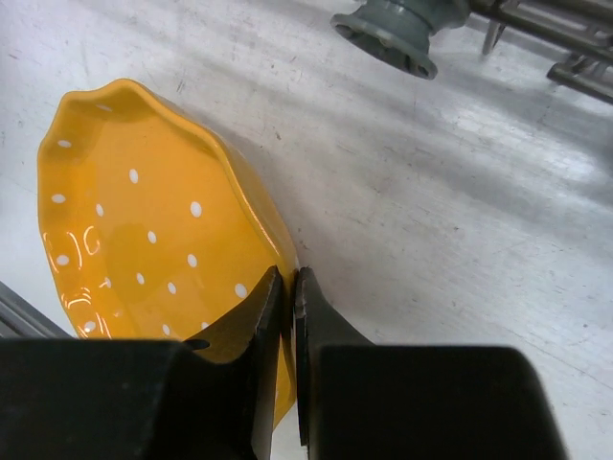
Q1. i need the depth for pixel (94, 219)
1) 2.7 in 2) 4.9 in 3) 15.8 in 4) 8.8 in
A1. 4)

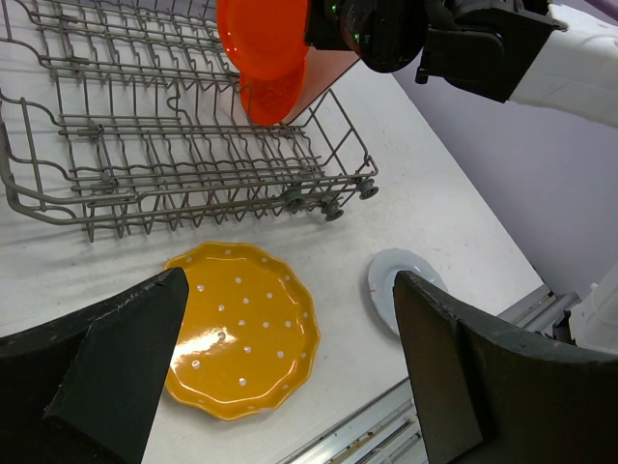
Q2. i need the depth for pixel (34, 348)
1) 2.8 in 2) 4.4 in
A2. 1)

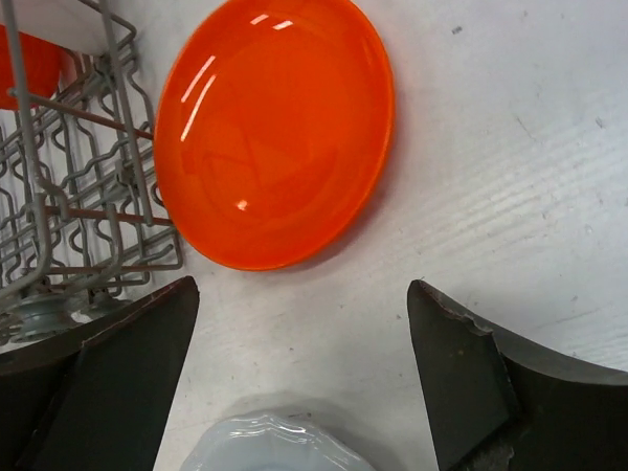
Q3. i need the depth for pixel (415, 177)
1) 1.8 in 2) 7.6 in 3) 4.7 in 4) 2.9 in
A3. 2)

